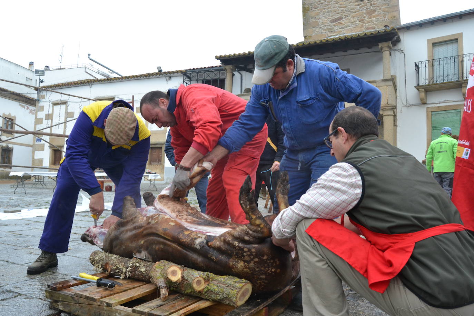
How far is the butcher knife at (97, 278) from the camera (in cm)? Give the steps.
Edges: (78, 274), (121, 283)
Real size parallel to the image plane ≈ 31.9 cm
Size in pixels = sqrt((121 - 78)^2 + (283 - 274)^2) = 44 px
Focal length ≈ 350 px
Depth = focal length * real size / size in pixels = 350 * 31.9 / 44 = 253.8 cm
